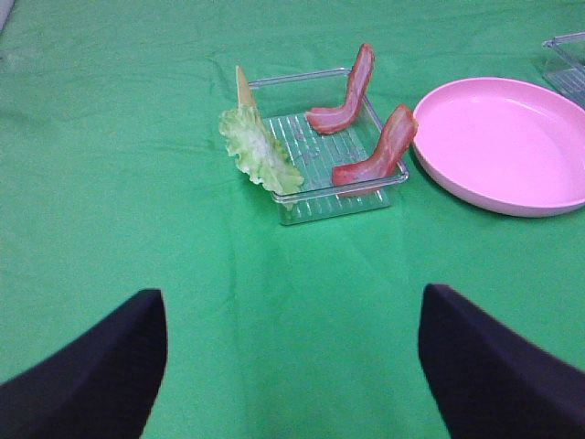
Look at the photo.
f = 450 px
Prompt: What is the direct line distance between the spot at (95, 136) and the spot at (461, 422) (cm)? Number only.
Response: 53.0

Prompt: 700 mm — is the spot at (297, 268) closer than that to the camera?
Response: yes

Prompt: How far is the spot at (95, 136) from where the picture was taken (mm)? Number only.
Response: 539

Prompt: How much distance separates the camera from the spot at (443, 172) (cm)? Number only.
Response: 46.1

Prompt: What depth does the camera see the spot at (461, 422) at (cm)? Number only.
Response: 9.8

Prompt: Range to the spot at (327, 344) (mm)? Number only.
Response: 371

